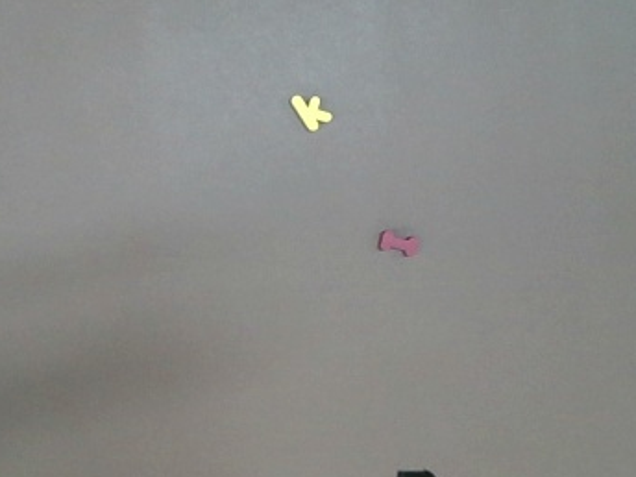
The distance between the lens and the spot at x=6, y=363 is 58.8 cm.
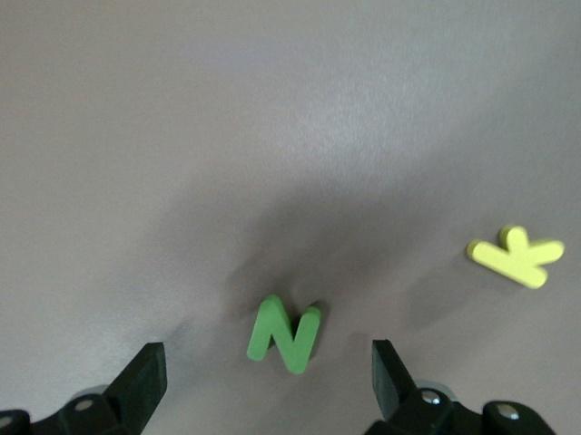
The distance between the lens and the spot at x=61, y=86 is 17.1 cm.
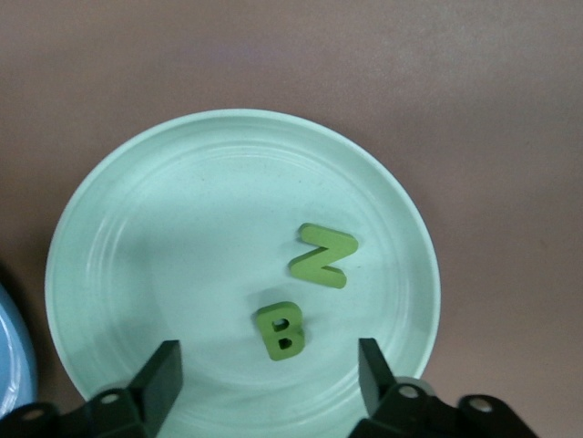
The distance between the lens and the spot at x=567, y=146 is 19.1 cm.
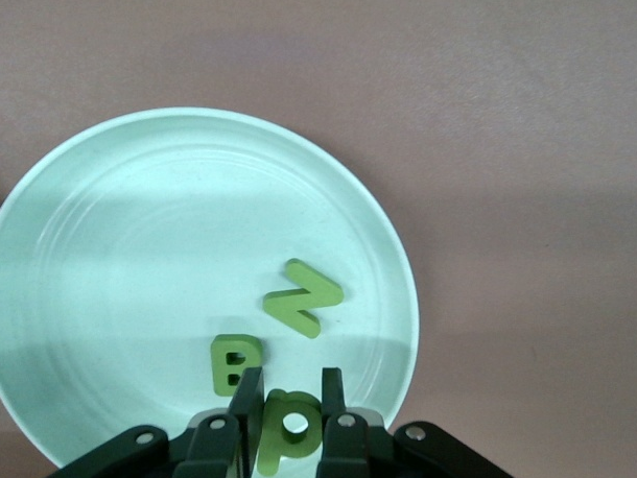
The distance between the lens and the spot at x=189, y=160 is 18.6 cm.
